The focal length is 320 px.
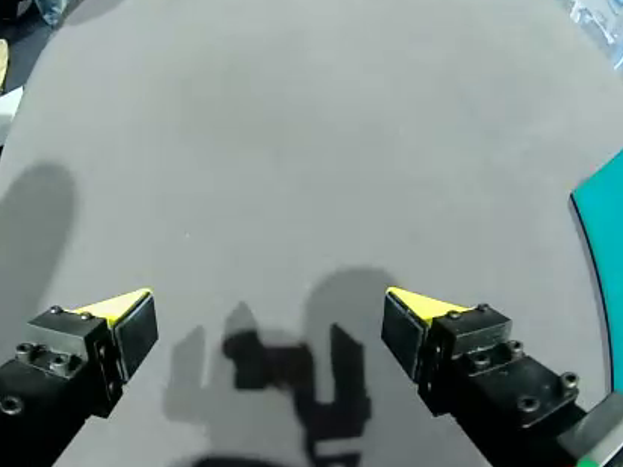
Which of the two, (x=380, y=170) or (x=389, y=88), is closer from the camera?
(x=380, y=170)

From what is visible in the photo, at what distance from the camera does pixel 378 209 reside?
9.38 inches

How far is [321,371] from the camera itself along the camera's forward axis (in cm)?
20.1

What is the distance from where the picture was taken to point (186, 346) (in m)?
0.202

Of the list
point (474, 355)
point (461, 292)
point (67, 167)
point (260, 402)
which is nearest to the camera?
point (474, 355)

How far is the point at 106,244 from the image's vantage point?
0.221m

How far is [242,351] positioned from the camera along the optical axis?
0.204m

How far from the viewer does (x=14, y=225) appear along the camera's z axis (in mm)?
219

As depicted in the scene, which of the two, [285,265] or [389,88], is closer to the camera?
[285,265]

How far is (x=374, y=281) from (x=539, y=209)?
174 millimetres

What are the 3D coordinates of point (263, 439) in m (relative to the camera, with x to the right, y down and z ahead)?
(-0.026, 0.142, 0.184)

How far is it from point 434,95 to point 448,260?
161 mm

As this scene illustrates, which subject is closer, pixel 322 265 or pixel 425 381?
pixel 425 381

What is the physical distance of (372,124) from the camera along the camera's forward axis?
10.33 inches

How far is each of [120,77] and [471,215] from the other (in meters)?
0.378

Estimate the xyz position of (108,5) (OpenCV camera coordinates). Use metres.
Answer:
(-0.317, -0.353, 0.333)

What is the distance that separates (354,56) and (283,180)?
161 mm

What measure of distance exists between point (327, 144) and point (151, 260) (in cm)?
16.7

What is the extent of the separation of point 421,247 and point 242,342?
0.143 metres

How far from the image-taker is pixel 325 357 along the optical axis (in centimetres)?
20.4

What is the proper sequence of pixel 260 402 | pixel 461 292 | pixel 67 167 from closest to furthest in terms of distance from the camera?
pixel 260 402
pixel 461 292
pixel 67 167

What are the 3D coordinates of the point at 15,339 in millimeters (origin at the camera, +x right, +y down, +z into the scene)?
(-255, 113, 185)

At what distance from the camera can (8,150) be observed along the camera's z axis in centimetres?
24.6
